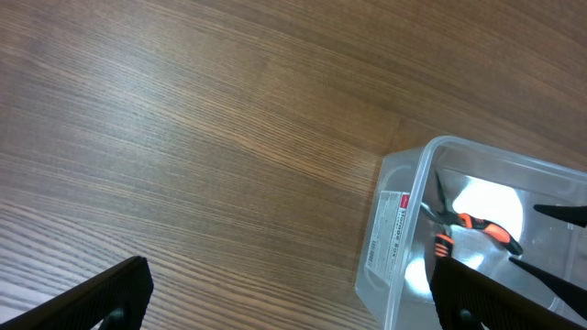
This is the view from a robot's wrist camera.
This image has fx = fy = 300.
how far the white label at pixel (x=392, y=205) from gripper fingers
20.4 cm

If I wanted my jaws lined up with the orange-and-black long-nose pliers, how far would I slide sideways?
right: 17.6 cm

To grab the container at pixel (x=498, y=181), do I steer left or right?
right

